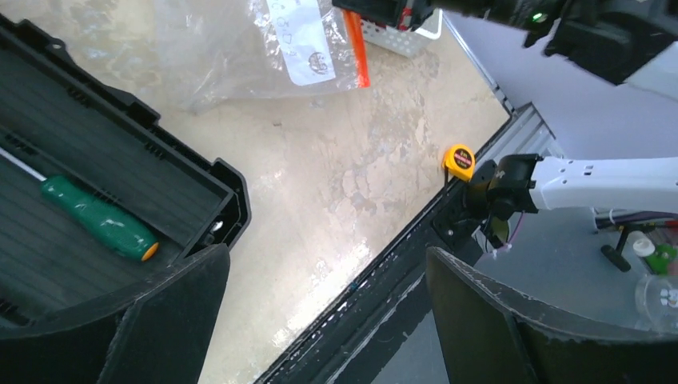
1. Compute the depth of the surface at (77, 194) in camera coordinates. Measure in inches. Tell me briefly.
It's about 9.7 in away.
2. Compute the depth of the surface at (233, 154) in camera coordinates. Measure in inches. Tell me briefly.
It's about 19.2 in away.
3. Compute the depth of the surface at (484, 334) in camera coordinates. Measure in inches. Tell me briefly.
It's about 3.4 in away.
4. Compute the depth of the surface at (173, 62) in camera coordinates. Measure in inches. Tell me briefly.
It's about 18.9 in away.
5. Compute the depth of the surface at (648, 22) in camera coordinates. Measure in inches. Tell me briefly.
It's about 10.0 in away.
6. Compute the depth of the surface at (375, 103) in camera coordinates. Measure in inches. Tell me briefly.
It's about 23.5 in away.
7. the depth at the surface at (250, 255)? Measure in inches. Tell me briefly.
It's 18.5 in away.
